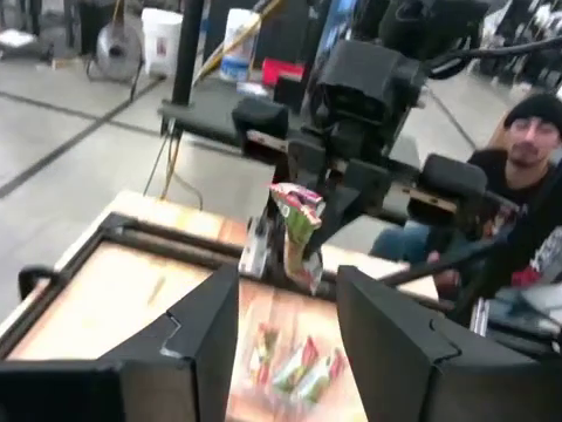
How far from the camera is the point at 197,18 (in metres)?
0.89

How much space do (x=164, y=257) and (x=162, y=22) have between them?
318.8 centimetres

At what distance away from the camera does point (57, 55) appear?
349.3 cm

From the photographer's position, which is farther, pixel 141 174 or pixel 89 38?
pixel 89 38

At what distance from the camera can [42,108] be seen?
280.4 cm

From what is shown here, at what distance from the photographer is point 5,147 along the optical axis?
229.9 centimetres

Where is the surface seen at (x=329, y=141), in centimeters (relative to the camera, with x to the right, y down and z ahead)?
(3.6, -5.2, 28.7)

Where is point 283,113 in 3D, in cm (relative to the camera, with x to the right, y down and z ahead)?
(0.2, -7.7, 30.2)

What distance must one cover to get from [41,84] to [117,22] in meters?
0.87

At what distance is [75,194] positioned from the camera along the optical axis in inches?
83.08

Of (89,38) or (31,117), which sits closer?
(31,117)

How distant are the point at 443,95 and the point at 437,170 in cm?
540.2

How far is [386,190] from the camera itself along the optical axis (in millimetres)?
271

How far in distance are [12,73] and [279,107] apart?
3873 mm

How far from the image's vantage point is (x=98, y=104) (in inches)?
120.27

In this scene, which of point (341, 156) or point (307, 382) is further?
point (307, 382)

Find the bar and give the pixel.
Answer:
(295,225)

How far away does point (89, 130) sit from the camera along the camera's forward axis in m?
2.70
